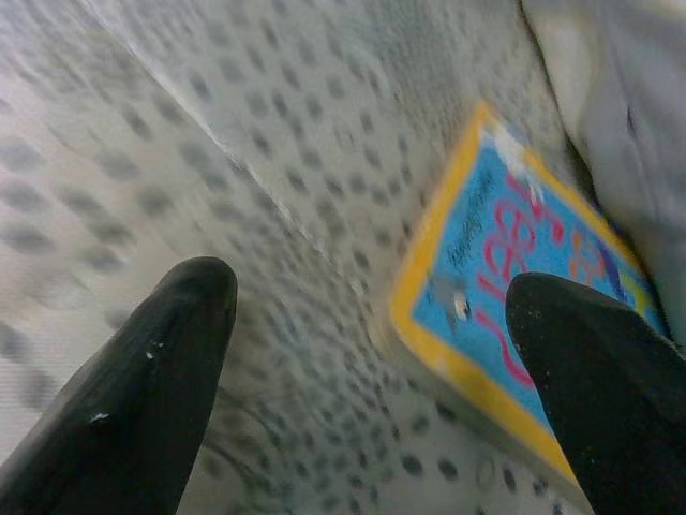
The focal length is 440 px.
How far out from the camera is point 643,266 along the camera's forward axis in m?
0.245

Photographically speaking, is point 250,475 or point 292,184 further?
point 292,184

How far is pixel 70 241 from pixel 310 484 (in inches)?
3.39

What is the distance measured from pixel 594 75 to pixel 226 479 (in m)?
0.301

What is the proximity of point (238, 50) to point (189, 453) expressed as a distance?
0.136 m

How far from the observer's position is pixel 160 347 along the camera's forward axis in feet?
0.218

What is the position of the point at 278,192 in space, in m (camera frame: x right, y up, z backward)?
(-0.022, 0.021, -0.143)

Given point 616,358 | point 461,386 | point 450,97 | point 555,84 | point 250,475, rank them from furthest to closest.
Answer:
1. point 555,84
2. point 450,97
3. point 461,386
4. point 250,475
5. point 616,358

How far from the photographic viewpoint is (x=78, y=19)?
132mm

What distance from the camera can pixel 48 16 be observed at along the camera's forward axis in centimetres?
12.8

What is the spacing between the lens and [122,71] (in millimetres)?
132

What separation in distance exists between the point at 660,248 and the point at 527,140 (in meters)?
0.091

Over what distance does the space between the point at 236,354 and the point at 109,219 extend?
0.049m

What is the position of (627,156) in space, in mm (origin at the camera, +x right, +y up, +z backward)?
(158, 56, -245)

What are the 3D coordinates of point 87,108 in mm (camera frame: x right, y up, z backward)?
(-73, 41, -123)

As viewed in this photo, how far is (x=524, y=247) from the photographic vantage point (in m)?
0.185

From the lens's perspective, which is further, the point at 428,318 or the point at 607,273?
the point at 607,273

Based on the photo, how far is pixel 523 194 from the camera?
0.203 metres

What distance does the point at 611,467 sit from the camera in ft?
0.220

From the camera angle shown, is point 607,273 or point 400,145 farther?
point 607,273

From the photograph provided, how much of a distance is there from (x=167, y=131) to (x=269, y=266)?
0.168 ft

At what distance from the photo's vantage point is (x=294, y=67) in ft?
0.553

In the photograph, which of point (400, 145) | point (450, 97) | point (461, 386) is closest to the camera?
point (461, 386)
